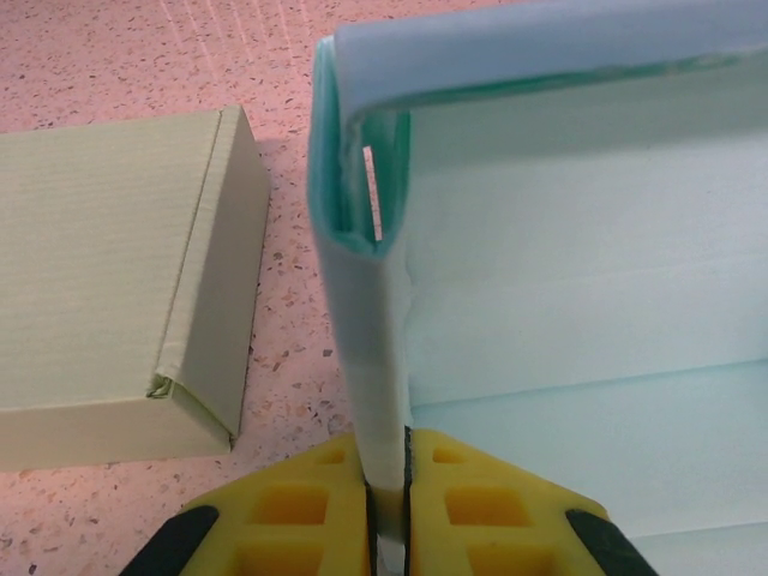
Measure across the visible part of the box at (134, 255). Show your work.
Physical size: about 10.7 cm
Endpoints: (134, 120), (134, 459)
Apparent size = 459 - 120 = 339 px
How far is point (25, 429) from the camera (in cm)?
10.8
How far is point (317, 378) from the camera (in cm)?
14.1
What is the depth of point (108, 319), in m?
0.111
